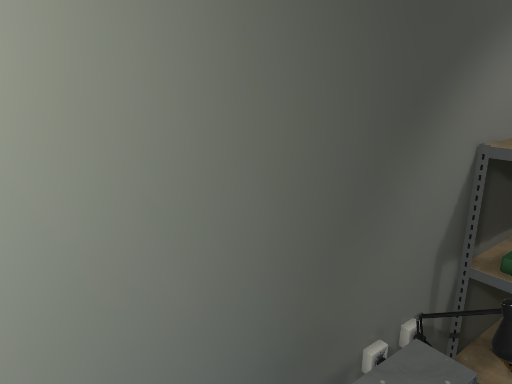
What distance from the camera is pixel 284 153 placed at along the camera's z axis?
2.602 ft

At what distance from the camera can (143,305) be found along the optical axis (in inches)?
26.54

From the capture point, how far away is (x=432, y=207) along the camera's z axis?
1225 mm

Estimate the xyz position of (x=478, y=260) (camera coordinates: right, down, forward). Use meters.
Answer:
(0.881, 0.271, 1.470)

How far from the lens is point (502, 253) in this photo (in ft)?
5.01

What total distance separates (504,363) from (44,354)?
5.759ft

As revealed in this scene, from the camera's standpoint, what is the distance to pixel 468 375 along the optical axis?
0.87 metres

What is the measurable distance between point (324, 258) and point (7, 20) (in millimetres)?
788

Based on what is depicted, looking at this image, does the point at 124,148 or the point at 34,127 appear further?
the point at 124,148

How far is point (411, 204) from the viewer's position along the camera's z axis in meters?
1.14

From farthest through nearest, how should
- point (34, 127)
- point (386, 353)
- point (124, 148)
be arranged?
point (386, 353) → point (124, 148) → point (34, 127)

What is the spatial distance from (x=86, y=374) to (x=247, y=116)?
541 millimetres

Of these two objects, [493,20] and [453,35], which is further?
[493,20]

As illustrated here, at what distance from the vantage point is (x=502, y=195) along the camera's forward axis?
5.099 ft

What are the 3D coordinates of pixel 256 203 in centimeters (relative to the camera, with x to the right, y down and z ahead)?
(0.1, 2.4, 77.8)

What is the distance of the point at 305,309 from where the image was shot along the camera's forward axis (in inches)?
37.45

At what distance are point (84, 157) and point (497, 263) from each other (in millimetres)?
1525

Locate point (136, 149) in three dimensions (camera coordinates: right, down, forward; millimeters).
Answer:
(-194, -69, 604)

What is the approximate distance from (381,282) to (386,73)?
61.4 centimetres

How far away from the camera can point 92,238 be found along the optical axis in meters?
0.59

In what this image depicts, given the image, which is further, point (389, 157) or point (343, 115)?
point (389, 157)

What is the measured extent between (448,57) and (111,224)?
1.03m

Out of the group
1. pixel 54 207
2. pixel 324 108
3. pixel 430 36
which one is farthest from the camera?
pixel 430 36
